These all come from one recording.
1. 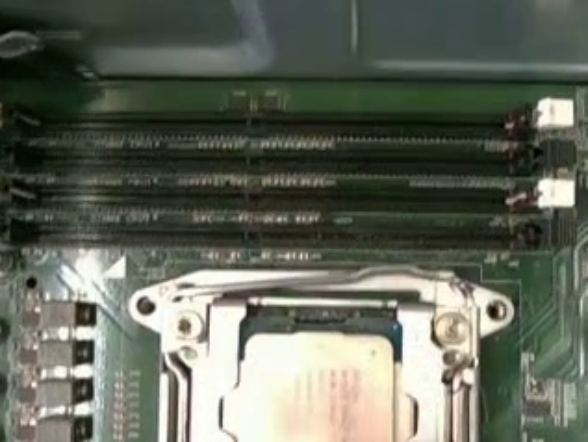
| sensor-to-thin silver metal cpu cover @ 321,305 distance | 19.2 centimetres |
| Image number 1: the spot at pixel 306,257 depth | 19.8 centimetres |
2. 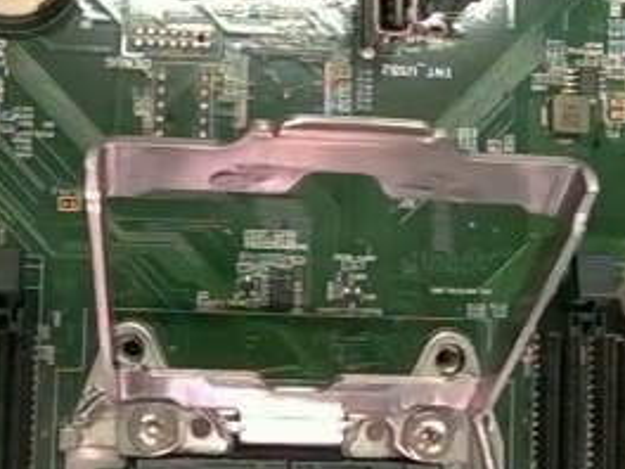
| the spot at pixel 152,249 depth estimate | 16.2 centimetres |
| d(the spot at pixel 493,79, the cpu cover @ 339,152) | 3.1 centimetres |
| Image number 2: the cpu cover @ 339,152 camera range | 16.7 centimetres |
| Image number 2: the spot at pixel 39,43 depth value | 16.2 centimetres |
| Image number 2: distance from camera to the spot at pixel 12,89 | 16.1 centimetres |
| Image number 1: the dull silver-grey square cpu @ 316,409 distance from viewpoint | 18.5 centimetres |
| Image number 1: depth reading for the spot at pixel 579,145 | 19.8 centimetres |
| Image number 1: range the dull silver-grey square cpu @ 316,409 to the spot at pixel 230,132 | 7.8 centimetres |
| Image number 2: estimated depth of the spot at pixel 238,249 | 16.4 centimetres |
